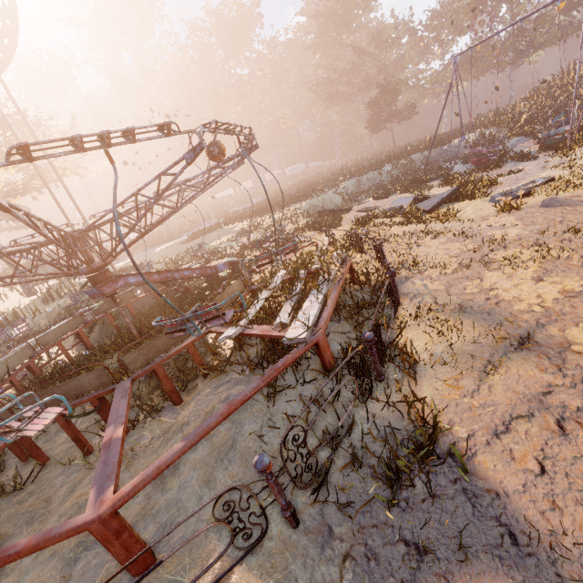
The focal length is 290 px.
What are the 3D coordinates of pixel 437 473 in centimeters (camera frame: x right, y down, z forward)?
(138, 171, 275)

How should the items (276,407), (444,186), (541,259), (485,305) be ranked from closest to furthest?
(276,407)
(485,305)
(541,259)
(444,186)

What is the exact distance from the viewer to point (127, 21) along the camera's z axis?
168 feet

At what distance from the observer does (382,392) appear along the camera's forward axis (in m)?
3.88

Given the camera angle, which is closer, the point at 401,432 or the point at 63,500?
the point at 401,432

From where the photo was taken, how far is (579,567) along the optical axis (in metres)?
1.91

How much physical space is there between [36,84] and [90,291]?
5868 cm

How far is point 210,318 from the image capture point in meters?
4.19

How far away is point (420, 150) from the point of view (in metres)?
27.2

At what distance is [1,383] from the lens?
289 inches

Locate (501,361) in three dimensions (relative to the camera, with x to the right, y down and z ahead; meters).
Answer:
(2.62, 0.87, 3.64)

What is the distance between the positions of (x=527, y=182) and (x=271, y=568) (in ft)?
46.1

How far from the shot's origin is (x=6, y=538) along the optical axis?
4.50 metres

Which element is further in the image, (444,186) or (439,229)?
(444,186)

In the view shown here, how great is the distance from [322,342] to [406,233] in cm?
643

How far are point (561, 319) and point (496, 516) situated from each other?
2.94 meters

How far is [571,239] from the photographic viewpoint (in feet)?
18.6

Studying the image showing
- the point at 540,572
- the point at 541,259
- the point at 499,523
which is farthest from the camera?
the point at 541,259

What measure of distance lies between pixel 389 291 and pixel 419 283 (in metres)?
1.39

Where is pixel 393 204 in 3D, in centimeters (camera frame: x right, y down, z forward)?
(545, -467, 1563)

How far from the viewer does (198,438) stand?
3285 mm

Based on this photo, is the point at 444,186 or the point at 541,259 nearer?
the point at 541,259

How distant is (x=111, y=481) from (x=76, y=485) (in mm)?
2982
